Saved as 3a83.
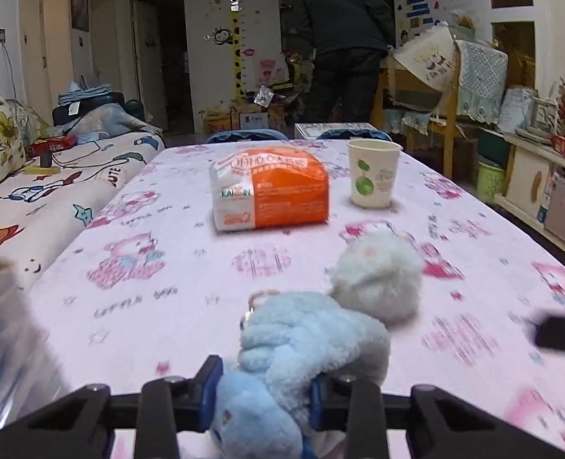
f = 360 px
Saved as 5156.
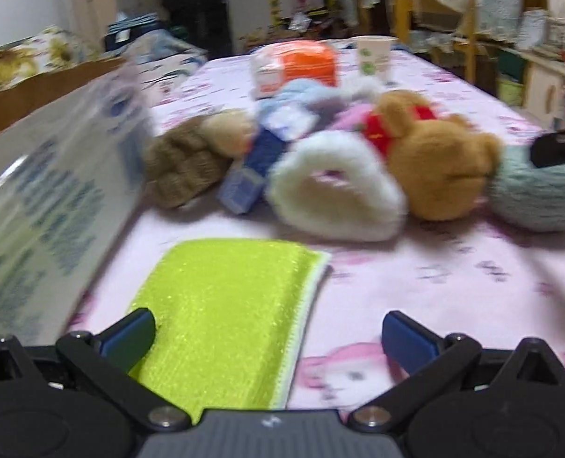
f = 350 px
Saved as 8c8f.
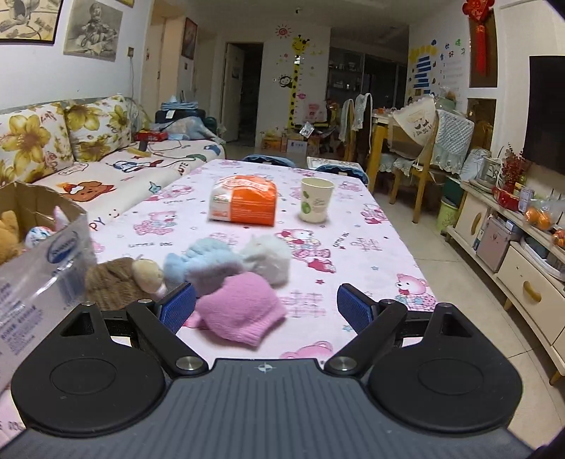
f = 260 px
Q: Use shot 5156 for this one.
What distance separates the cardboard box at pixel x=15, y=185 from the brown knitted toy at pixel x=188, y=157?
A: Roughly 117 millimeters.
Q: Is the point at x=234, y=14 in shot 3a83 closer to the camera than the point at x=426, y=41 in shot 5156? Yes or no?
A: No.
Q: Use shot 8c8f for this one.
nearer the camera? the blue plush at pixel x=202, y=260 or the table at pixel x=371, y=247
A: The blue plush.
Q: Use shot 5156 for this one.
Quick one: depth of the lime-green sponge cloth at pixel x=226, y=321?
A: Roughly 137 millimeters.
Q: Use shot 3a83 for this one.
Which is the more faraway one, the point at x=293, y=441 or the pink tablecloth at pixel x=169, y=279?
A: The pink tablecloth at pixel x=169, y=279.
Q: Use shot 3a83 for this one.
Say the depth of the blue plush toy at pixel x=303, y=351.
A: Roughly 110 millimeters.
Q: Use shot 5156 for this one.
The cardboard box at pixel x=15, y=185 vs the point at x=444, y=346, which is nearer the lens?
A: The point at x=444, y=346.
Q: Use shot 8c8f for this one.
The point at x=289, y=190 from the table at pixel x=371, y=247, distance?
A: Roughly 301 millimeters.
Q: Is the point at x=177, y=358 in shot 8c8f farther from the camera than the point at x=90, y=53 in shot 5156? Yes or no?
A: No.
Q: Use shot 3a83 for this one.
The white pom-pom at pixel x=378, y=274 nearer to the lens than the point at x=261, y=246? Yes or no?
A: Yes.
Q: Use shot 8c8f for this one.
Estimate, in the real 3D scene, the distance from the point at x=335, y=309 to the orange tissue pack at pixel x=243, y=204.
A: Roughly 239 millimeters.
